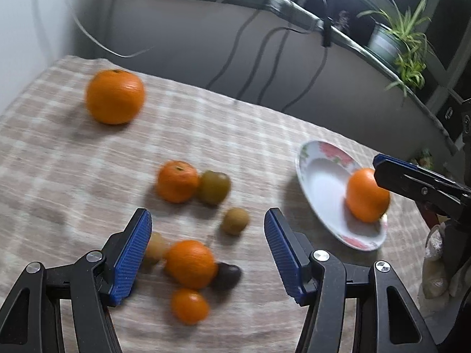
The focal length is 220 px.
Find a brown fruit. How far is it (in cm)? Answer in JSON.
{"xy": [234, 221], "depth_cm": 18.5}
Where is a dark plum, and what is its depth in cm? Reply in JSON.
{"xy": [227, 274], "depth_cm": 14.8}
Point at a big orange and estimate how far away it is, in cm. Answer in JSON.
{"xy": [115, 96], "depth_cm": 21.3}
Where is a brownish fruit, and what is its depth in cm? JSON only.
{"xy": [156, 245], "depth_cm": 14.2}
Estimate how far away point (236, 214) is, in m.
0.189
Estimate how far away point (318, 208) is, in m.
0.248
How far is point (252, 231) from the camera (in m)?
0.204
